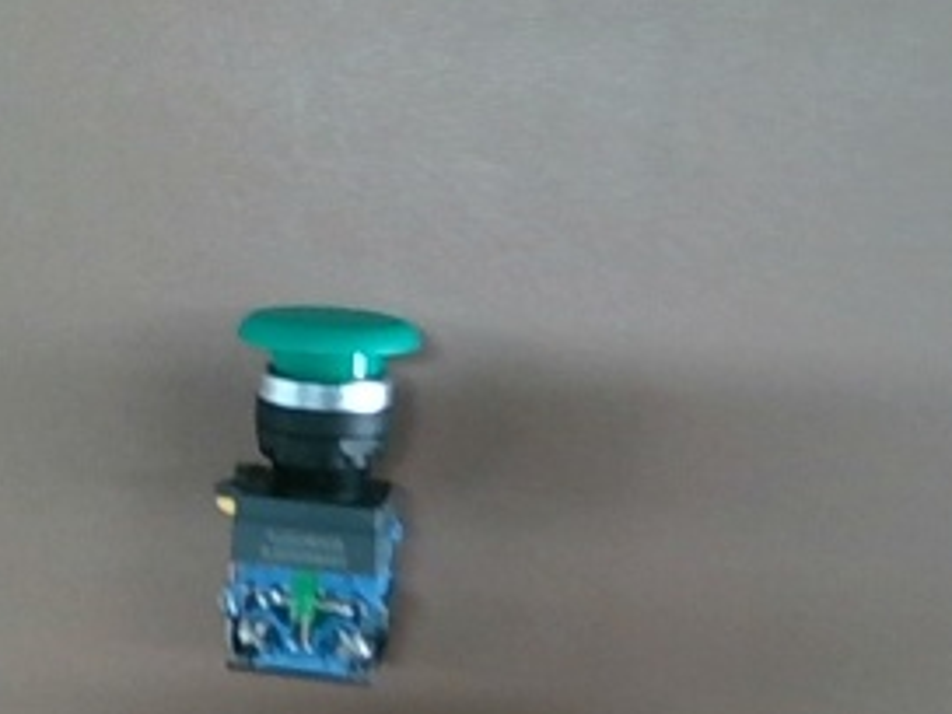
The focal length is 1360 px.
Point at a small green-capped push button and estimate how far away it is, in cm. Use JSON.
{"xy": [323, 344], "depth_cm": 27.5}
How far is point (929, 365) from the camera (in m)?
0.30
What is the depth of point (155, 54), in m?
0.30
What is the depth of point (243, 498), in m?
0.29
